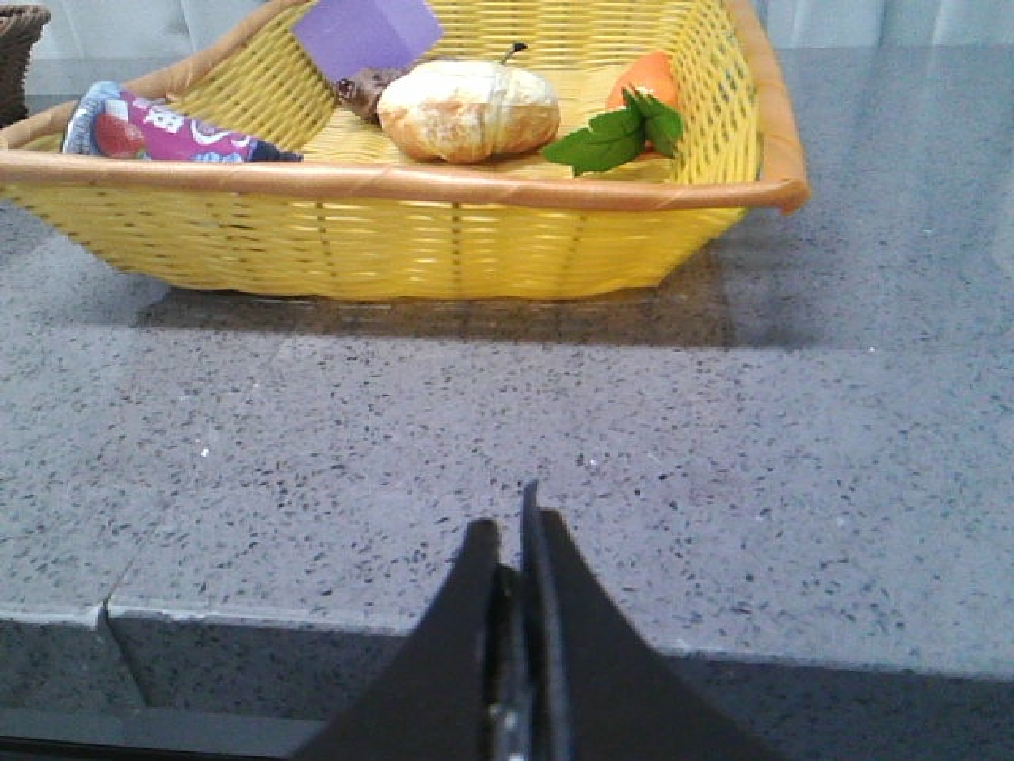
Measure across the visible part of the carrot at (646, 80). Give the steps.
True span ≈ 3.1 cm
Edges: (617, 80), (674, 80)
Span in the image = 674 - 617 = 57 px
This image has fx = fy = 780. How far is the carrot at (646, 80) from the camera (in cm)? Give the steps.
Depth = focal length · true span / span in the image = 780 · 3.1 / 57 = 42.4 cm
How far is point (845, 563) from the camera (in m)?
0.20
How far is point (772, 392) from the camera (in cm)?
25.6
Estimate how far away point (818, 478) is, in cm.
22.2
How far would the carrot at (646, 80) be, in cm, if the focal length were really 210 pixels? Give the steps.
Depth = focal length · true span / span in the image = 210 · 3.1 / 57 = 11.4 cm
